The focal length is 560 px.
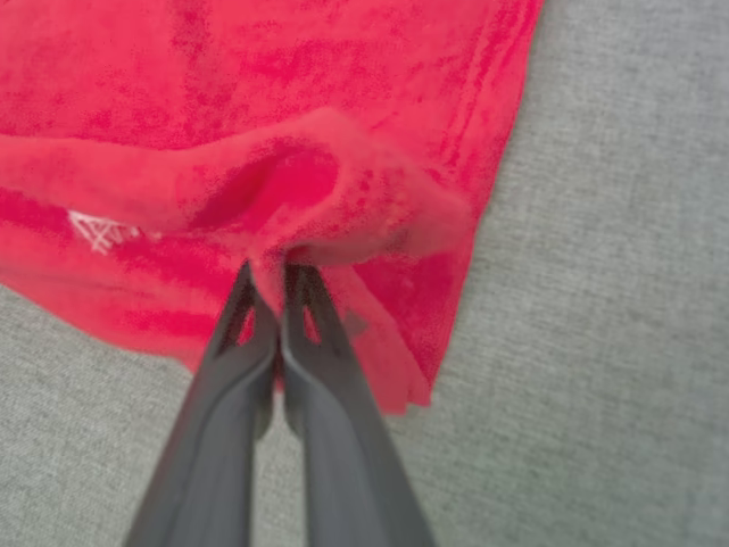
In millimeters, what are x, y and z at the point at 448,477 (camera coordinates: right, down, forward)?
(20, 51, 148)

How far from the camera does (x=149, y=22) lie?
0.183m

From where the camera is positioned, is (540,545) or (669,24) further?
(669,24)

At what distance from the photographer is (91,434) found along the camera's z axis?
15.7 centimetres

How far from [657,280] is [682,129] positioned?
44mm

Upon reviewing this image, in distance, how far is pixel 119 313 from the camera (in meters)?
0.160

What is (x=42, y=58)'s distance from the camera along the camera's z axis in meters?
0.182

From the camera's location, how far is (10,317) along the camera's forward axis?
166mm

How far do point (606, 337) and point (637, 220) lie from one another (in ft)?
0.107

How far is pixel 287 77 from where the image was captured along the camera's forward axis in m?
0.173

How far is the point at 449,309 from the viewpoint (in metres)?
0.155

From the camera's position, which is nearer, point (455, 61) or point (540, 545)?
point (540, 545)

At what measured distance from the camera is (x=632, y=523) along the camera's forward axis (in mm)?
144

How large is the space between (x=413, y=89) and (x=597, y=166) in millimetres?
55

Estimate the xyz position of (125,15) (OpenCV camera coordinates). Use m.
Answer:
(-0.086, -0.093, 0.185)

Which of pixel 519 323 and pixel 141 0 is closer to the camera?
pixel 519 323

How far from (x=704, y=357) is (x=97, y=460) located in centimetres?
16.4

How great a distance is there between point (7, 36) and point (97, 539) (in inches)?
7.08

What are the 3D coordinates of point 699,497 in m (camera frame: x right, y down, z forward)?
(0.077, 0.052, 0.144)

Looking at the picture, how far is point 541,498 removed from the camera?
146 mm

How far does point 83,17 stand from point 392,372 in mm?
167
